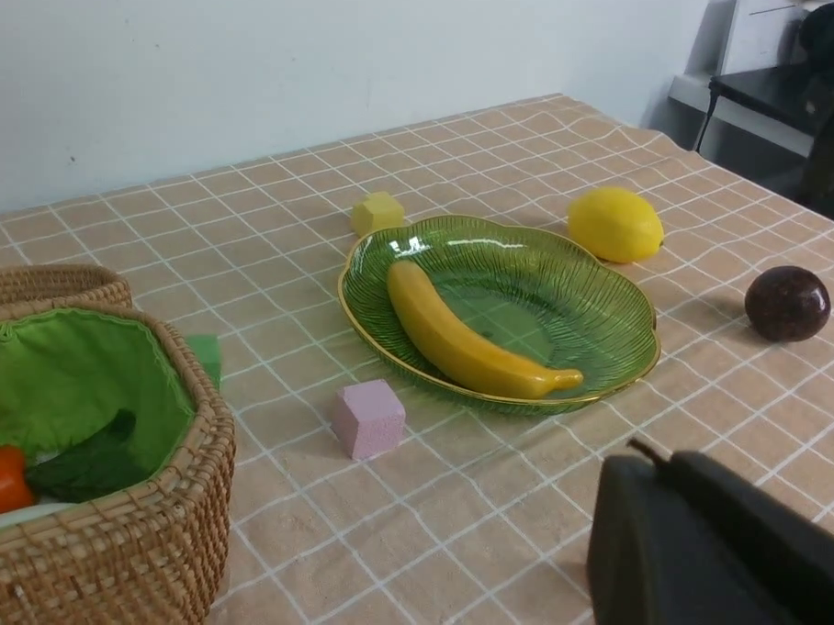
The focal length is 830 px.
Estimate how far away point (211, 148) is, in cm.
88.9
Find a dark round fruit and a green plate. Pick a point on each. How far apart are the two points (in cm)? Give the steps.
Dark round fruit: pixel (786, 304), depth ~ 69.0 cm
Green plate: pixel (569, 304), depth ~ 70.6 cm
Difference across the image ~ 17.5 cm
Depth difference = 70.6 - 69.0 = 1.6 cm
Distance = sqrt(difference across the image**2 + depth difference**2) = sqrt(17.5**2 + 1.6**2) = 17.6 cm
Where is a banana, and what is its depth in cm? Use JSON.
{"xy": [466, 349], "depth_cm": 60.2}
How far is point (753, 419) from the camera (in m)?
0.632
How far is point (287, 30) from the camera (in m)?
0.867
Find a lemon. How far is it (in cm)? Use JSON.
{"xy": [615, 224], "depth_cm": 78.5}
